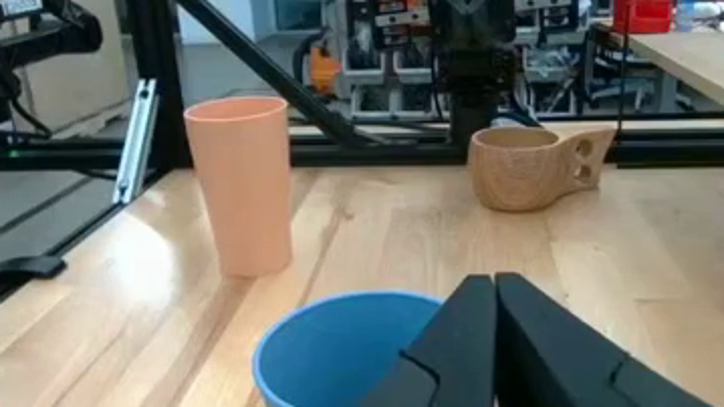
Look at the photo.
- As seen in the photo, which lies farther from the camera: point 436,170 or the tan handled mug @ 535,168?
- point 436,170
- How far back from the lens is point 440,365 (centimeters)?
- approx. 7.1 cm
- Which is nearest the camera out of point 412,95 and point 636,168?
- point 636,168
- How much distance lies between point 541,55 and the tan handled mug @ 535,168, point to point (centimeters)?
- approx. 171.0 cm
- depth from camera for point 541,55
Give it in centimeters.
- approx. 216.6 cm
- Estimate the distance between the camera and point 472,359. Give it in centimeters.
- approx. 7.3 cm
- i need the depth for point 218,345
Give it in centimeters.
- approx. 43.7 cm
- What is the Euclidean distance between point 412,95 and point 636,168 (centimeters)?
- approx. 172.5 cm
